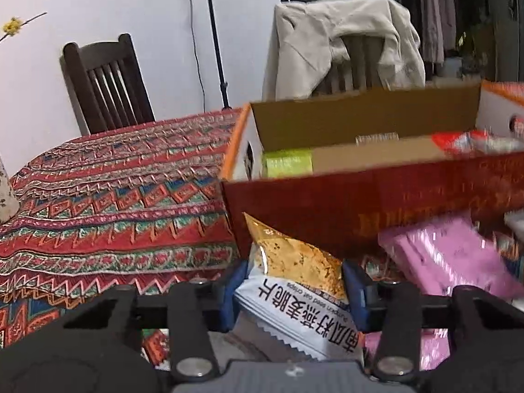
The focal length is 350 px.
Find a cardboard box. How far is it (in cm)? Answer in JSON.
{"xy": [367, 185], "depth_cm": 22.3}
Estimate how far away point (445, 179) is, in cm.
22.5
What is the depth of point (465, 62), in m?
3.403
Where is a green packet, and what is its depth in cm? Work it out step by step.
Position in the image: (287, 163)
Opposite edges: (264, 165), (311, 161)
Apparent size = sqrt((311 - 264)^2 + (165 - 161)^2) = 47 px
True size ≈ 5.0 cm
Depth = focal length * true size / apparent size = 350 * 5.0 / 47 = 37.2 cm
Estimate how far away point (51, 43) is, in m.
0.635
